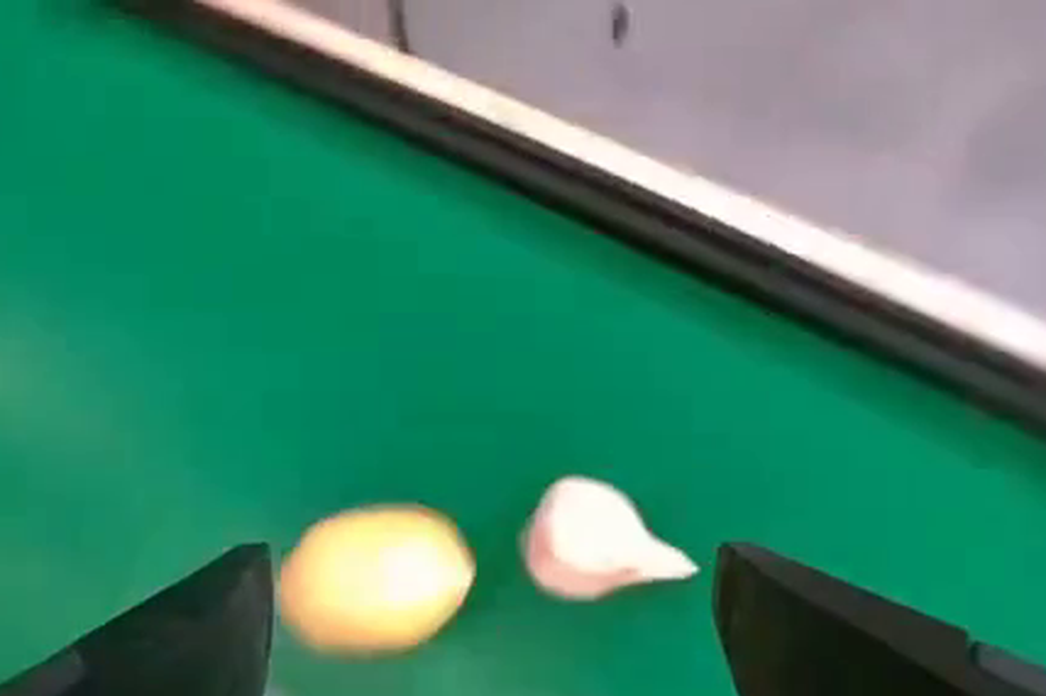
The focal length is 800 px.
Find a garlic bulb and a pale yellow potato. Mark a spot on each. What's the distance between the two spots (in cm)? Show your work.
Garlic bulb: pixel (595, 550), depth ≈ 29.6 cm
Pale yellow potato: pixel (377, 570), depth ≈ 30.1 cm
Offset in the image plane ≈ 8.2 cm
Depth offset = 30.1 − 29.6 = 0.5 cm
Distance = √(offset in the image plane² + depth offset²) = √(8.2² + 0.5²) = 8.2 cm
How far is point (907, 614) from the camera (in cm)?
8.3
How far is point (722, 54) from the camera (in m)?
1.320
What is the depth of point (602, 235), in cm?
36.8
